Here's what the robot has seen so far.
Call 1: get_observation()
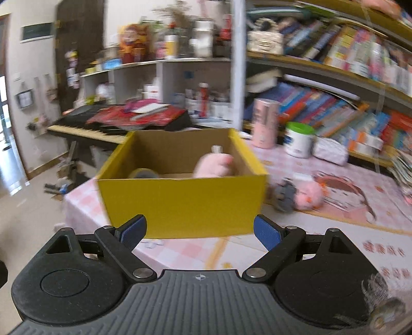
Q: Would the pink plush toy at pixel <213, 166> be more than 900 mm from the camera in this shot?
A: Nope
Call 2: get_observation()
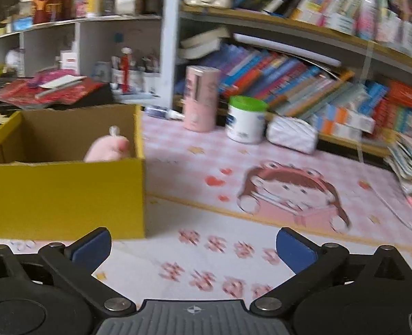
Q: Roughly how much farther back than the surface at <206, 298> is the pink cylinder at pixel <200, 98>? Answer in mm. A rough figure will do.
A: 371 mm
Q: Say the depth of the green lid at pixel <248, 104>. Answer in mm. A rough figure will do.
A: 605 mm
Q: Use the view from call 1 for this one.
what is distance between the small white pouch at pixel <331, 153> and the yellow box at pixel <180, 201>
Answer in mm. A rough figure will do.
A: 555 mm
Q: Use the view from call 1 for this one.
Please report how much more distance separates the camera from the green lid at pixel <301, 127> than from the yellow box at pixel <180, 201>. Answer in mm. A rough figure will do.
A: 301 mm
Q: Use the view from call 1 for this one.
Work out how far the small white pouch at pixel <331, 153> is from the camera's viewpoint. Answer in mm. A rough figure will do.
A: 537 mm
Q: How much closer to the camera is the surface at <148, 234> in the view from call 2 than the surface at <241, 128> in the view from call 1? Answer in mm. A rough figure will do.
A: 402 mm
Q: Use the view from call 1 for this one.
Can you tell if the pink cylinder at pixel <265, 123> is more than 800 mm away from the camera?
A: Nope
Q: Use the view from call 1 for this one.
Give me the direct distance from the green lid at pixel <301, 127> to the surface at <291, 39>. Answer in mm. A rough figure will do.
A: 355 mm
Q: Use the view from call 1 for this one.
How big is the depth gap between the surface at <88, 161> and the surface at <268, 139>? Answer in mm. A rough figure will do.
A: 1374 mm
